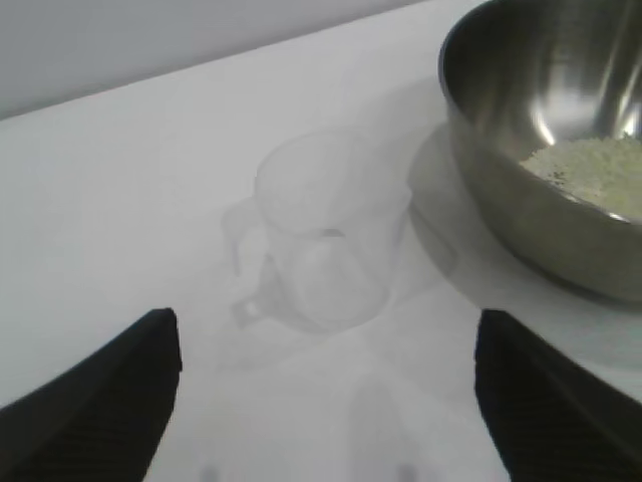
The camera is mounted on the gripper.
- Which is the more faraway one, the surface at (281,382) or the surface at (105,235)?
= surface at (105,235)
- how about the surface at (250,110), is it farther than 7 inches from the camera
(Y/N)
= Y
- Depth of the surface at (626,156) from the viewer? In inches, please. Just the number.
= 12.6
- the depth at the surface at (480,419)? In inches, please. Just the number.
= 4.2
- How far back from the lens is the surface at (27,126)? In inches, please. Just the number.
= 15.6
